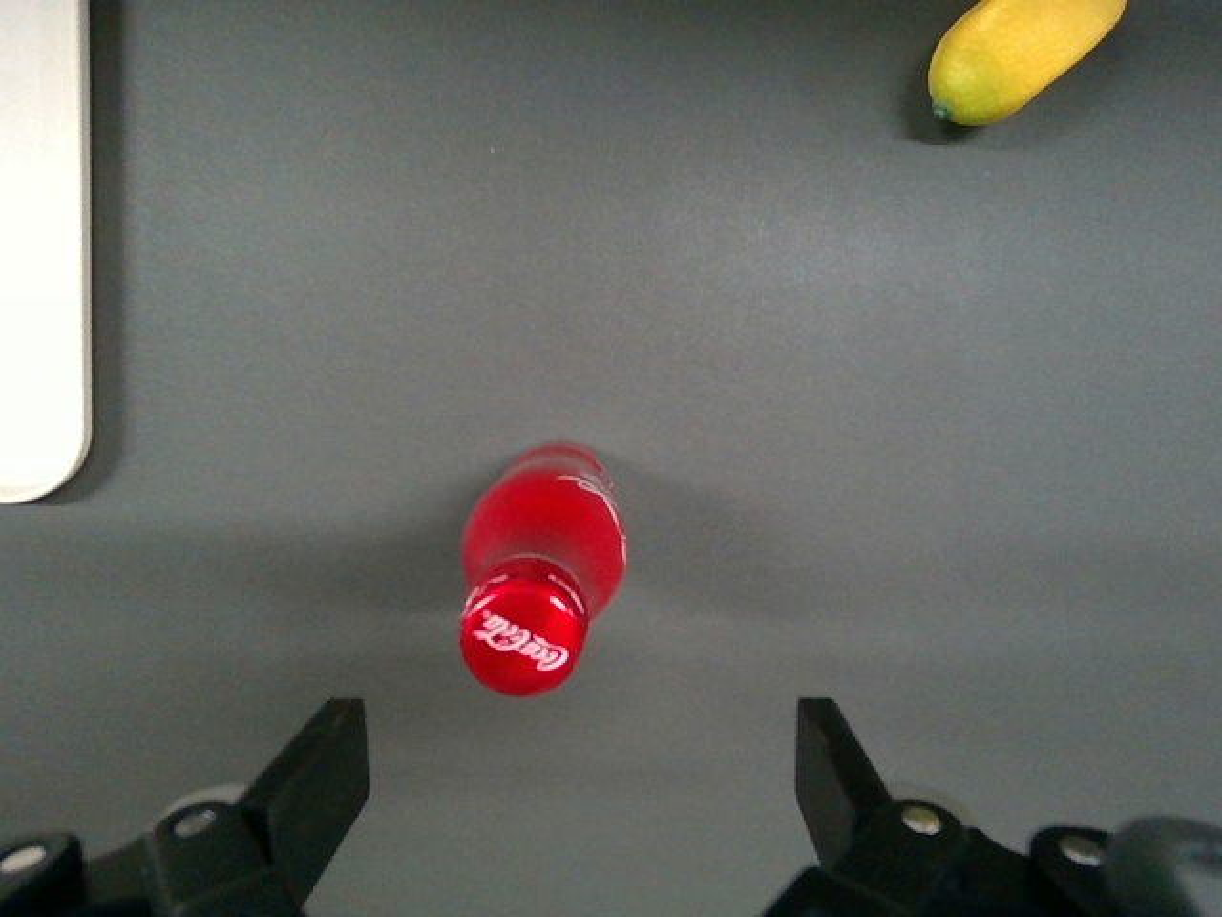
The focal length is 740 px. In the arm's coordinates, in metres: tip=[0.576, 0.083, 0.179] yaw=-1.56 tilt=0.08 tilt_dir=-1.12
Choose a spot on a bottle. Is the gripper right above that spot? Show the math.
Bottle: pixel (541, 566)
Going straight down, the gripper lands at: (573, 535)
Error right in the image: about -0.007 m
Error up in the image: about 0.028 m, ignoring height (the point only appears below the landing spot because of the viewpoint)
Image right, in the arm's axes = (cos(yaw), sin(yaw)) = (cos(-1.56), sin(-1.56)) = (0.011, -1.000)
Image up, in the arm's axes = (-sin(yaw), cos(yaw)) = (1.000, 0.011)
Move = error right * image right + error up * image up = -0.007 * (0.011, -1.000) + 0.028 * (1.000, 0.011) = (0.028, 0.007) m
Goal = tip + move = (0.576, 0.083) + (0.028, 0.007) = (0.604, 0.090) m
Distance to move = sqrt(0.028^2 + 0.007^2) = 0.029 m
Lined up (within 0.02 m)? 0.029 >= 0.02, so no
